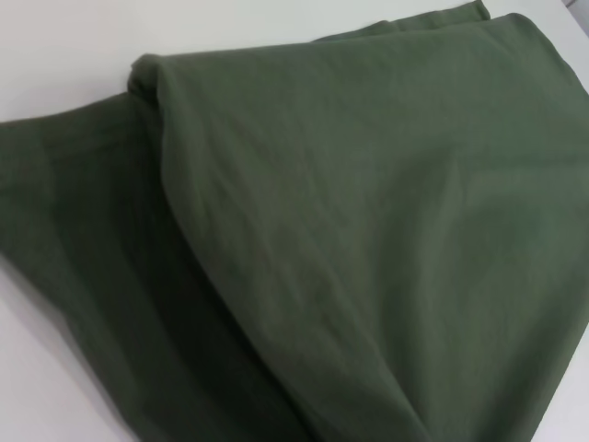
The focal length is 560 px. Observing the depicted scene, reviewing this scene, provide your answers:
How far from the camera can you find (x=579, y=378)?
36.0 cm

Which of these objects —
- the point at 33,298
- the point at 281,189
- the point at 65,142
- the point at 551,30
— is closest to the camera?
the point at 33,298

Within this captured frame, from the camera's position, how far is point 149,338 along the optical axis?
0.662 feet

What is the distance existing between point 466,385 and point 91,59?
0.233 metres

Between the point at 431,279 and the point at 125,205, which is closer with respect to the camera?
the point at 125,205

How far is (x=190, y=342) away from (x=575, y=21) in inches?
31.55

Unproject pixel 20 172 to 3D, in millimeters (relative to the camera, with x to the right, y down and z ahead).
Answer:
(-93, -18, 197)

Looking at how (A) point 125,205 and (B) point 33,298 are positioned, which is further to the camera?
(A) point 125,205

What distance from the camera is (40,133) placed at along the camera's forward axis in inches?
8.17

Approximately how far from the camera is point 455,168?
0.358m

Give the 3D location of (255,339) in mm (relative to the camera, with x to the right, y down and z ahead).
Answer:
(-13, 44, 218)

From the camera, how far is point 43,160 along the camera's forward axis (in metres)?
0.204

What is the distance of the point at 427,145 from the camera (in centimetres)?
35.9

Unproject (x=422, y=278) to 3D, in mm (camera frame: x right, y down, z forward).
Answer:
(70, 28, 294)

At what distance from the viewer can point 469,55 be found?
459mm

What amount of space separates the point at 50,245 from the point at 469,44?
1.281 feet

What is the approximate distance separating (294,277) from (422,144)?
0.542 feet

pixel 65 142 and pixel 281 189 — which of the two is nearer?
pixel 65 142

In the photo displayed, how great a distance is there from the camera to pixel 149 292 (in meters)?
0.210

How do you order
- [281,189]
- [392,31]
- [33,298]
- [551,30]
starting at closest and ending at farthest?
1. [33,298]
2. [281,189]
3. [392,31]
4. [551,30]

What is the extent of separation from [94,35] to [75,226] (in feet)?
0.305

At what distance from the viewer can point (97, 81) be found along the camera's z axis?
0.772 ft

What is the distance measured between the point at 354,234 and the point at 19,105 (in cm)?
15.9
